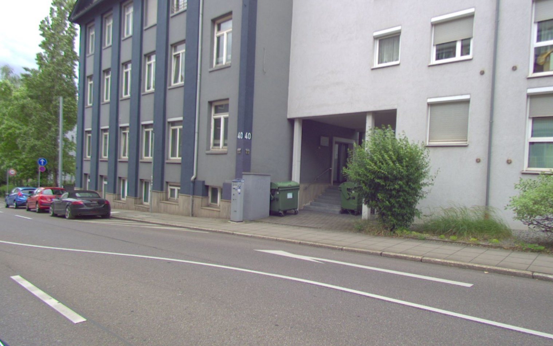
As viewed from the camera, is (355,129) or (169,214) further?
(355,129)

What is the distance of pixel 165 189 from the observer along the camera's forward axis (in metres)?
19.7

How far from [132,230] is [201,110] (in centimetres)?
673

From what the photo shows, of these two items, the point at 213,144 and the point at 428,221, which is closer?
the point at 428,221

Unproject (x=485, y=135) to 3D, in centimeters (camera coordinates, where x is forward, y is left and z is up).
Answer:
(1103, -654, 115)

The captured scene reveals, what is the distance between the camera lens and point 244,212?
14931mm

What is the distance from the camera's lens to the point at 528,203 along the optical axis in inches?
319

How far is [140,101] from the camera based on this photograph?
2187 centimetres

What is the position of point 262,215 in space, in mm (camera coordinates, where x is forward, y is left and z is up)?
(15084, 567, -1693)

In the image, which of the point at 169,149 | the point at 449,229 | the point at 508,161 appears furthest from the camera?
the point at 169,149

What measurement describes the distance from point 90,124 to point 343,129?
729 inches

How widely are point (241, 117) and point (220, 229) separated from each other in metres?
4.77

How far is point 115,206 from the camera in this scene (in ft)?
77.0

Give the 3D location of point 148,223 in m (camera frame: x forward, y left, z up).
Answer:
(16.13, 5.55, -2.14)

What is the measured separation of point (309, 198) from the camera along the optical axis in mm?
18188

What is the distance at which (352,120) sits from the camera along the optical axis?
17.4m

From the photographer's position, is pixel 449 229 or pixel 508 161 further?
pixel 508 161

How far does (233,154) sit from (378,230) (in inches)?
290

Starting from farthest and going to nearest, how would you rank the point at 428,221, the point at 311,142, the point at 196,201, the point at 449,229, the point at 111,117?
the point at 111,117, the point at 311,142, the point at 196,201, the point at 428,221, the point at 449,229

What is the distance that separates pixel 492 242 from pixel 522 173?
2.67 meters

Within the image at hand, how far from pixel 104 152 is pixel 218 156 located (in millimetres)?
13524

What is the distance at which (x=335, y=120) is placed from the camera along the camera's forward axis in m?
17.9

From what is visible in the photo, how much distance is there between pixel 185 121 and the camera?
18.1m
